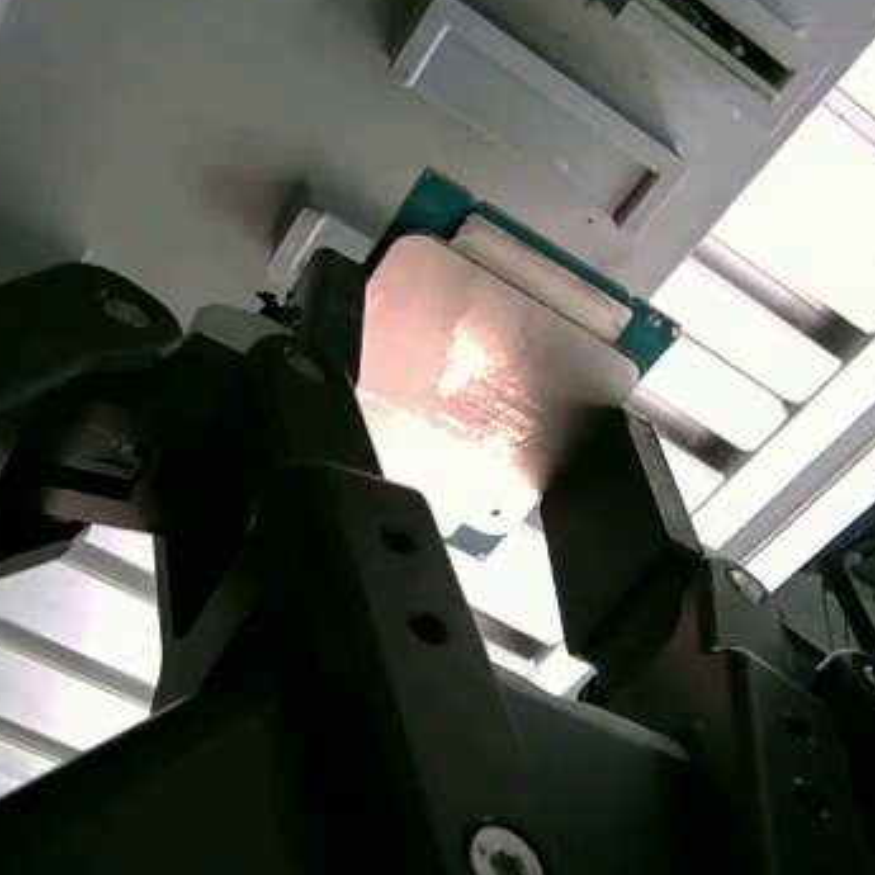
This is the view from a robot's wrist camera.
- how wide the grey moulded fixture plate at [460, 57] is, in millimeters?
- 16 mm
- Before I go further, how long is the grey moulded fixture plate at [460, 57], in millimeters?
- Best guess, 58 mm.
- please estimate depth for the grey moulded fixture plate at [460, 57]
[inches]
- About 7.1 in from the camera.
